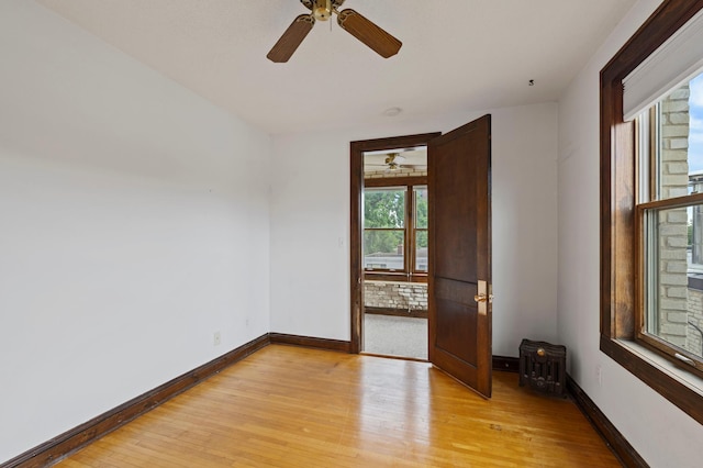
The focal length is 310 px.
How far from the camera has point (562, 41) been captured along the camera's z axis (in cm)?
201

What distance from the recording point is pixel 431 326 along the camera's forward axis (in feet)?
10.6

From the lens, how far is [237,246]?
336cm

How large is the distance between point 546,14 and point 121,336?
133 inches

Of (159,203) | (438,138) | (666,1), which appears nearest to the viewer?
(666,1)

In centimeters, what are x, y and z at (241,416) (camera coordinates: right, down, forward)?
(-81, 134, 227)

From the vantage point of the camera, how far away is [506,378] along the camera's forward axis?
2.89 meters

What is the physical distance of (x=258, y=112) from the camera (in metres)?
3.21

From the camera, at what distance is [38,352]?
68.4 inches

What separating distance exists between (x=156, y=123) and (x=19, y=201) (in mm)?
1071

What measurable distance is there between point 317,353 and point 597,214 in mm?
2914

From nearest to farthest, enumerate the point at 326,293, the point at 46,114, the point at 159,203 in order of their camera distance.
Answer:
1. the point at 46,114
2. the point at 159,203
3. the point at 326,293

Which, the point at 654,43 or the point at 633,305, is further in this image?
the point at 633,305

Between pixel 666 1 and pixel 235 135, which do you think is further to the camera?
pixel 235 135

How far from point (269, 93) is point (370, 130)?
4.02ft

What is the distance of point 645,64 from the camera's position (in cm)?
169

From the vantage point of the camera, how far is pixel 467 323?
8.96 feet

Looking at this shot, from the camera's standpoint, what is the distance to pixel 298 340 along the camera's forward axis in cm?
376

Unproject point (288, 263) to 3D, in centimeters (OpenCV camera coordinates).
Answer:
(-78, 36, 385)

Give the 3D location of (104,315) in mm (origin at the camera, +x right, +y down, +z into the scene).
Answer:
(-1640, 544, 2068)

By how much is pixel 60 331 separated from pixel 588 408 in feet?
11.4

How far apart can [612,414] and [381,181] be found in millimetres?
4622

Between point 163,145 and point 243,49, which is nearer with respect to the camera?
point 243,49
